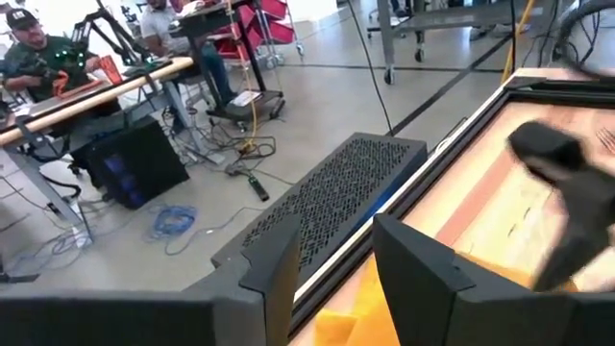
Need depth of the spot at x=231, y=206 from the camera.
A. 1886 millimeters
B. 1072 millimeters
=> A.
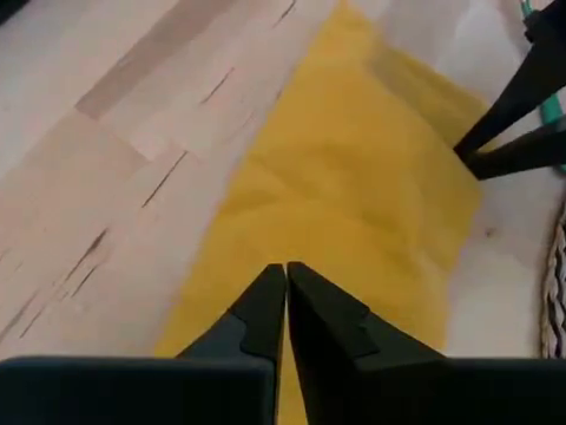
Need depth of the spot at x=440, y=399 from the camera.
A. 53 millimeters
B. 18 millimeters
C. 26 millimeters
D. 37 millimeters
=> D.
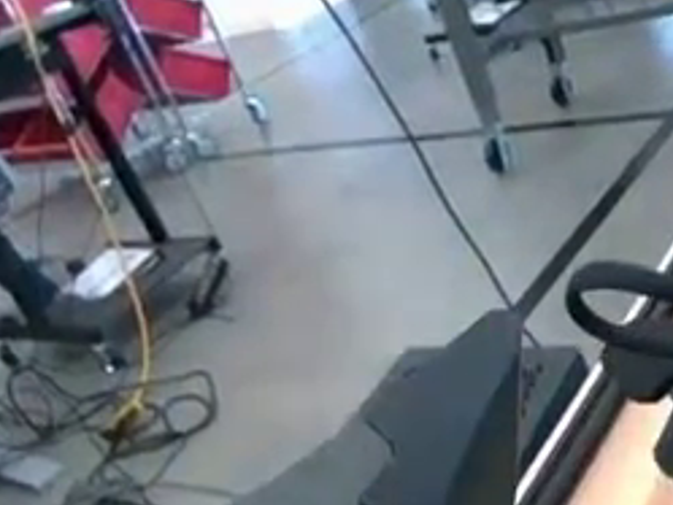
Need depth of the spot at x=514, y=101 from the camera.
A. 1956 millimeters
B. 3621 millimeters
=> B.
